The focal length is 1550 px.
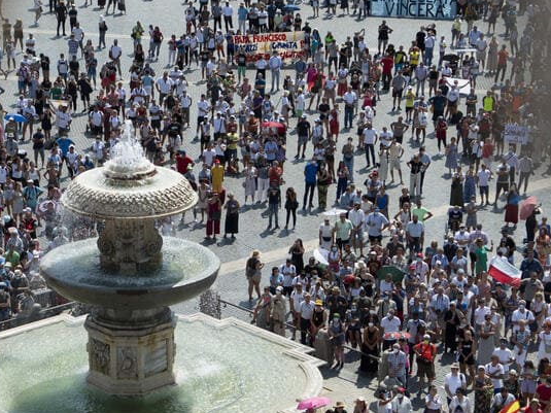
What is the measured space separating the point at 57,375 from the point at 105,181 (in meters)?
4.86

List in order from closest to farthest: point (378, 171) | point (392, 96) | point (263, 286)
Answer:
1. point (263, 286)
2. point (378, 171)
3. point (392, 96)

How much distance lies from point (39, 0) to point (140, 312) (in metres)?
38.6

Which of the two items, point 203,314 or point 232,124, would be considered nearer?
point 203,314

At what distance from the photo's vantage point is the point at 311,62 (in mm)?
59727

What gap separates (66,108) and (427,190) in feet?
42.0

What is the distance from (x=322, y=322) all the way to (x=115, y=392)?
5.90 m

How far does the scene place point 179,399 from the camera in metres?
31.9

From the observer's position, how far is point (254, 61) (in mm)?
60067

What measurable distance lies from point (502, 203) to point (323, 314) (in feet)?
41.1

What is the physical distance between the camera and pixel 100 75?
58447mm

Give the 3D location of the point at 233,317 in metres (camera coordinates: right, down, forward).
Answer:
(-1.01, 2.66, 37.07)

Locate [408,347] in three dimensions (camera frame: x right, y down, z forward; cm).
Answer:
(291, 309, 3392)

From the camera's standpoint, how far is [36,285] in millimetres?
37818

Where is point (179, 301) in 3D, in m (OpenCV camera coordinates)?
(-1.92, 1.90, 31.16)

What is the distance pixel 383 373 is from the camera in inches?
1310

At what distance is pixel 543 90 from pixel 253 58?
53222 mm

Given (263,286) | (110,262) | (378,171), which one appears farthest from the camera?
(378,171)

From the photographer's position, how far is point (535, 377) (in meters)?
31.7

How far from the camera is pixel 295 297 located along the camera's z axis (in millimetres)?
35990

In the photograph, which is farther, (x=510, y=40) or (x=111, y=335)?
(x=510, y=40)

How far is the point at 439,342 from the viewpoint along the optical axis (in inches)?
1404
